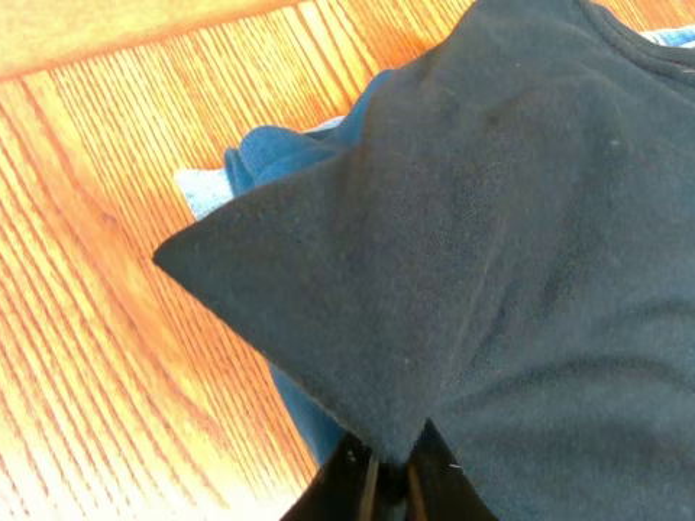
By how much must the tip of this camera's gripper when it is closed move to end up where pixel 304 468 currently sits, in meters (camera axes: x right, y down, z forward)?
(-0.028, 0.060, 0.121)

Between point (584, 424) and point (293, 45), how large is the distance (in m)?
0.239

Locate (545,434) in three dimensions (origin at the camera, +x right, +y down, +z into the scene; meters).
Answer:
(0.066, 0.059, 0.151)

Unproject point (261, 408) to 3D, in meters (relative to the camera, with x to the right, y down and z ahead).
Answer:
(-0.038, 0.067, 0.219)

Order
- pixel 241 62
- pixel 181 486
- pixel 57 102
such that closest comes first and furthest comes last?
1. pixel 181 486
2. pixel 57 102
3. pixel 241 62

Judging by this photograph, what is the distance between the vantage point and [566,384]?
159 mm

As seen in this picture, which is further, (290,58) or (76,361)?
(290,58)

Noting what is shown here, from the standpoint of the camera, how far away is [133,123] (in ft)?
0.787

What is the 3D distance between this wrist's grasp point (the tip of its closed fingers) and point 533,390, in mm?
84

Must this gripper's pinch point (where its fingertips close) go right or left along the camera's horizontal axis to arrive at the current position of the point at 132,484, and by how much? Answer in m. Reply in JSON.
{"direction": "left", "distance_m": 0.098}

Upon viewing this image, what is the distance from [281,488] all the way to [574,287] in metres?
0.153

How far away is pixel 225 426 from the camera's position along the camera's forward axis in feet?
0.705

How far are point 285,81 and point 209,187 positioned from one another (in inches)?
3.54

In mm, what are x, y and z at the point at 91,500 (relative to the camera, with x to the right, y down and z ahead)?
(-103, 98, 201)

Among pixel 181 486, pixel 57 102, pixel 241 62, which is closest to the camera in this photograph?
pixel 181 486

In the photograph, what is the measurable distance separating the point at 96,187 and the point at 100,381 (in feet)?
0.289

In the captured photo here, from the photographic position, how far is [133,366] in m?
0.213

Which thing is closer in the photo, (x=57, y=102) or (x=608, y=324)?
(x=608, y=324)

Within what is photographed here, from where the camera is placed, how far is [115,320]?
0.216m

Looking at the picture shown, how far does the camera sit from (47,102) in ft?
0.773

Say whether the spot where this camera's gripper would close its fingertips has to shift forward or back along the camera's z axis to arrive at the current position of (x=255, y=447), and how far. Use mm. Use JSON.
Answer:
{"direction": "forward", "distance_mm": 121}

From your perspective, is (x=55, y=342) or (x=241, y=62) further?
(x=241, y=62)

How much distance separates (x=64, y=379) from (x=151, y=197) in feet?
0.286

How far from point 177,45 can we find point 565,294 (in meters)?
0.228

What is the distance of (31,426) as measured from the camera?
20.2cm

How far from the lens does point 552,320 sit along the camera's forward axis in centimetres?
16.8

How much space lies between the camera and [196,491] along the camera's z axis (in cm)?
20.8
